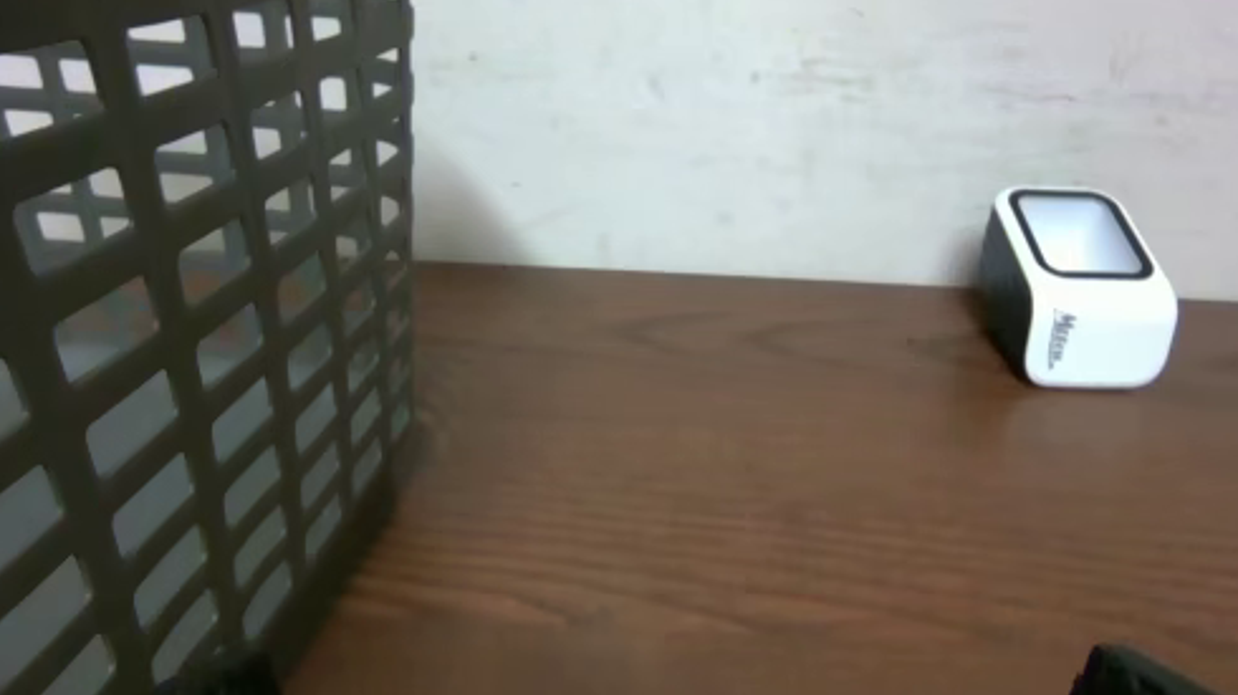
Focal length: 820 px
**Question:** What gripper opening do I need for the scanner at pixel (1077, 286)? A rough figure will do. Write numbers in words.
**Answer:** Twelve centimetres

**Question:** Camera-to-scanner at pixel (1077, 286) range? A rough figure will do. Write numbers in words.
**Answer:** Forty-seven centimetres

